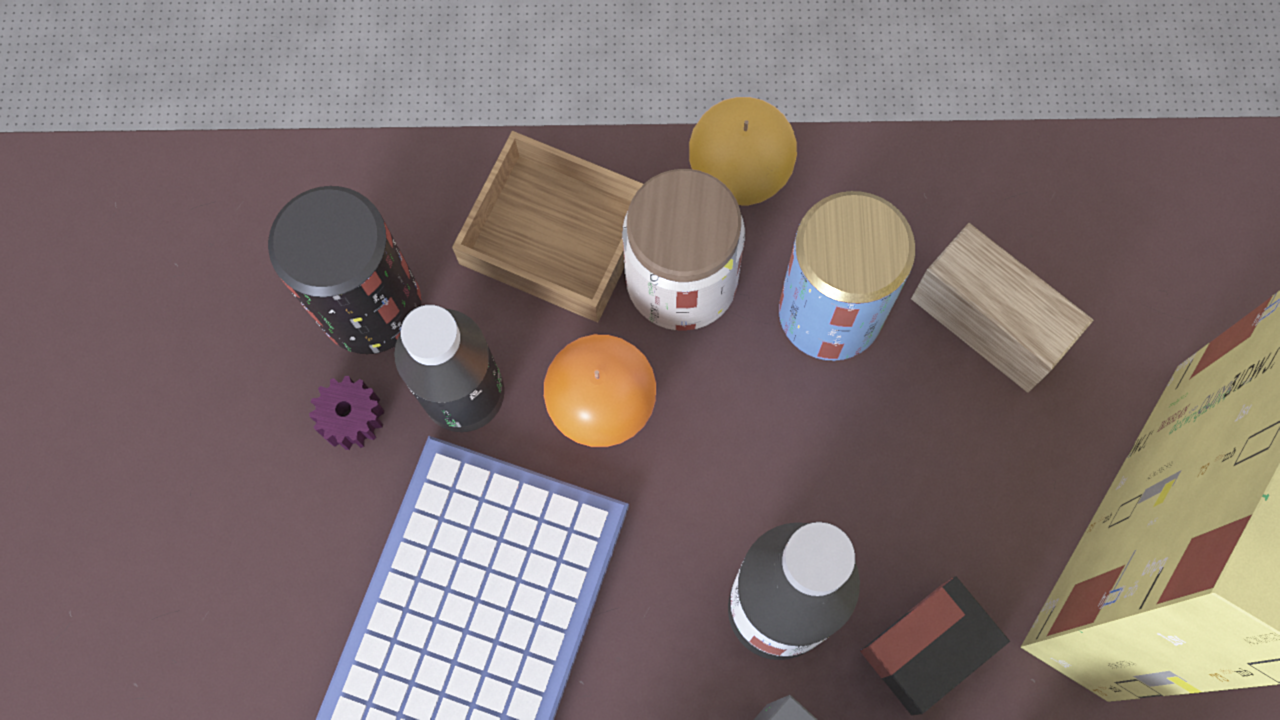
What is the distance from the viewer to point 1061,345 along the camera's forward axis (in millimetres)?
790

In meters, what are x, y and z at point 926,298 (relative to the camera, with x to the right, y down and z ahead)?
(0.179, -0.038, 0.841)

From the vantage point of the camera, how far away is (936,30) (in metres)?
1.933

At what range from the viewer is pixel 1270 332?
671 mm

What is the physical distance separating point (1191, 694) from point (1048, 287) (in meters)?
0.252

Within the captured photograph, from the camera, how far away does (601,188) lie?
34.65 inches

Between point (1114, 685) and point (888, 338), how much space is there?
0.805 feet

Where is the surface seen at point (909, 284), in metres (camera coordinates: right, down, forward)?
(0.172, -0.048, 0.863)

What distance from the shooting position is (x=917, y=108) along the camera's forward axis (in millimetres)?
1900

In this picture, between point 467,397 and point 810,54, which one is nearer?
point 467,397

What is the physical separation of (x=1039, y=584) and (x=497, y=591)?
32.4 centimetres

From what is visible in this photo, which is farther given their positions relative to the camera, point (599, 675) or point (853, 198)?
point (599, 675)

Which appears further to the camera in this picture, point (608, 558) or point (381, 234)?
point (608, 558)

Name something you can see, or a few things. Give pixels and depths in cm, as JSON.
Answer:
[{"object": "bottle", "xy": [794, 589], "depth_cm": 60.7}]

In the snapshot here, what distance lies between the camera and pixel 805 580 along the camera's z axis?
0.584 m

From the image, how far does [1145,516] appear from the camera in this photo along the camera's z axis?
0.694m

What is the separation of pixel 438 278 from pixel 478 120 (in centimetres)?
108.0

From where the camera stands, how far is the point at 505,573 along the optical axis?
0.803m
